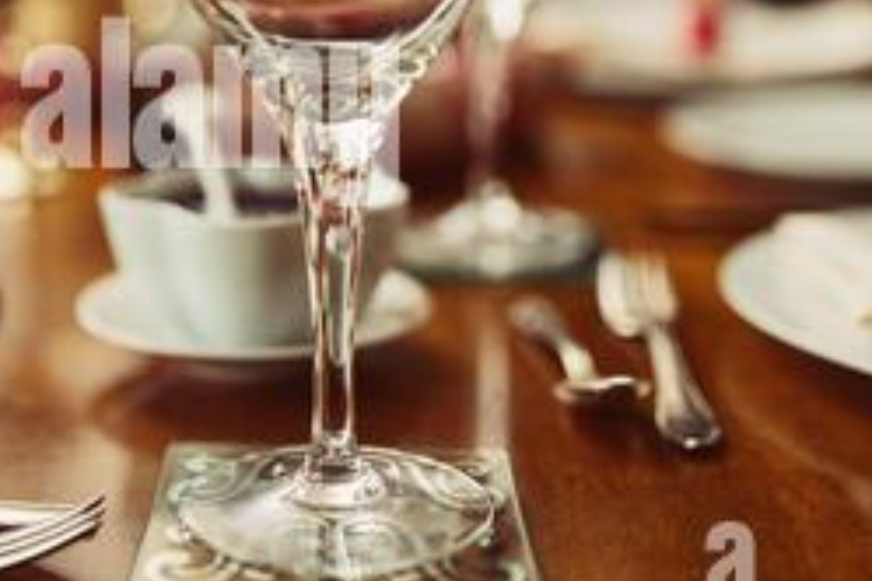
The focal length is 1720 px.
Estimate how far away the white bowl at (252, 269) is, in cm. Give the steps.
Edges: (101, 221), (403, 221)
Physical span across the view ≈ 11.3 cm
Span in pixels = 403 − 101 = 302 px
Depth = focal length × physical span ÷ span in pixels = 1720 × 11.3 ÷ 302 = 64.4 cm
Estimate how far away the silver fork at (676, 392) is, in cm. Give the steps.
Edges: (621, 251), (686, 451)
Physical span across the view ≈ 8.5 cm
Span in pixels = √((686 − 621)² + (451 − 251)²) = 210 px
Depth = focal length × physical span ÷ span in pixels = 1720 × 8.5 ÷ 210 = 69.6 cm
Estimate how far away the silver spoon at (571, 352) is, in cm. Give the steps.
Edges: (514, 300), (637, 401)
Physical span across the view ≈ 5.9 cm
Span in pixels = √((637 − 514)² + (401 − 300)²) = 159 px
Depth = focal length × physical span ÷ span in pixels = 1720 × 5.9 ÷ 159 = 63.8 cm
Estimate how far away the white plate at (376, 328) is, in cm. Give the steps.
Edges: (75, 319), (431, 315)
Physical span across the view ≈ 14.0 cm
Span in pixels = √((431 − 75)² + (319 − 315)²) = 356 px
Depth = focal length × physical span ÷ span in pixels = 1720 × 14.0 ÷ 356 = 67.6 cm
